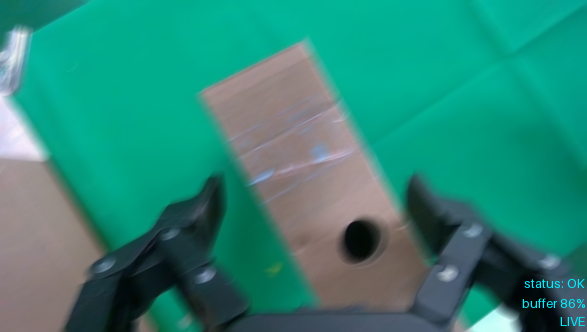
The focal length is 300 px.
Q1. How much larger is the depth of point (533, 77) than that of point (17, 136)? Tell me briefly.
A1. 0.088 m, approximately.

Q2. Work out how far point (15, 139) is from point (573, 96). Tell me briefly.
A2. 0.695 m or so.

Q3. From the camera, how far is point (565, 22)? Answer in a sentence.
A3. That's 0.410 m.

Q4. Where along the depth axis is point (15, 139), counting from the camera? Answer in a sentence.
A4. It's roughly 0.318 m from the lens.

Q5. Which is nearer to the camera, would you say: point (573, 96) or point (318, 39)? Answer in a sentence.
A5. Point (318, 39) is closer.

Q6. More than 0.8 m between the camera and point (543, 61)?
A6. no

